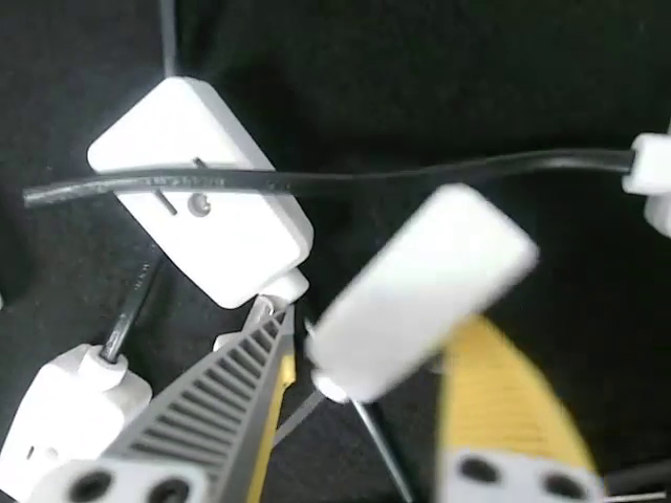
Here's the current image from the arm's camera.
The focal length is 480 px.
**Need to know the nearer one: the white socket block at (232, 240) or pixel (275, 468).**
the white socket block at (232, 240)

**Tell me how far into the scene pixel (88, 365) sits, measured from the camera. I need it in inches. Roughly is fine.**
5 in

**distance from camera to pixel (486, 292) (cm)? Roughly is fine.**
9 cm

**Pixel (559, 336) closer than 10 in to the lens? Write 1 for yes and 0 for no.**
1

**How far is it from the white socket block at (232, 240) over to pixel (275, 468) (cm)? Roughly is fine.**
8 cm

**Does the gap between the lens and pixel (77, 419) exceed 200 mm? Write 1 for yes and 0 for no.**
0

